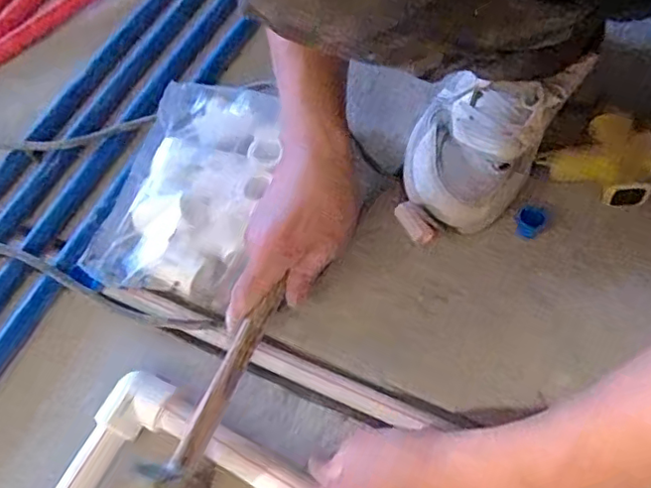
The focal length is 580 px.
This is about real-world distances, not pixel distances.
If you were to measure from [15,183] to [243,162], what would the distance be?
0.239 metres

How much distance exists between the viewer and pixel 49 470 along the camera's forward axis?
46.0cm

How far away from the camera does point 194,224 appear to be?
0.502m

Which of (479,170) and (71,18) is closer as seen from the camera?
(479,170)

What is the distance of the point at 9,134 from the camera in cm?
60.2

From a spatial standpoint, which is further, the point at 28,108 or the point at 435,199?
the point at 28,108

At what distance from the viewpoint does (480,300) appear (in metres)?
0.506

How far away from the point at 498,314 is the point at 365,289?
0.116m

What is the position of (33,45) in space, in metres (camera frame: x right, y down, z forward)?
(-0.337, -0.230, 0.668)

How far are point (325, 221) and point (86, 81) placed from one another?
1.215ft

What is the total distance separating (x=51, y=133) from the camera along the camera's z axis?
1.959ft

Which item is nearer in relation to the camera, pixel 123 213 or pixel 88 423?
pixel 88 423

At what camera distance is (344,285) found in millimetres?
508

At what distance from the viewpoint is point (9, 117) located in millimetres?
609

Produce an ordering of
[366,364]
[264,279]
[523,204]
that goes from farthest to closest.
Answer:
[523,204] > [366,364] > [264,279]

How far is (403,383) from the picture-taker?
48.1 cm

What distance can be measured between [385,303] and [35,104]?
0.432 metres

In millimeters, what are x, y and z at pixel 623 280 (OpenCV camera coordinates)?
(263, 32, 511)

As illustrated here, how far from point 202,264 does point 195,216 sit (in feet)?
0.137

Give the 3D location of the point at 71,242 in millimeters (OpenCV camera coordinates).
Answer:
(-234, -1, 536)

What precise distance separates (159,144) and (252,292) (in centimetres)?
20.6

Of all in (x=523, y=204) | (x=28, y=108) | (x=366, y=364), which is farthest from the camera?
(x=28, y=108)

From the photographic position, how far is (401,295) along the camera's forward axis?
0.505m
